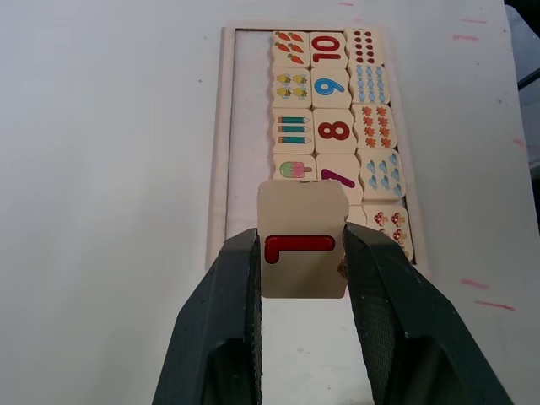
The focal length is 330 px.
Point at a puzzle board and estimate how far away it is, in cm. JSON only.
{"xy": [325, 117], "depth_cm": 22.7}
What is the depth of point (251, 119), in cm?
22.7
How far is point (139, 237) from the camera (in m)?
0.197
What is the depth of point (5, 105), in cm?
22.5
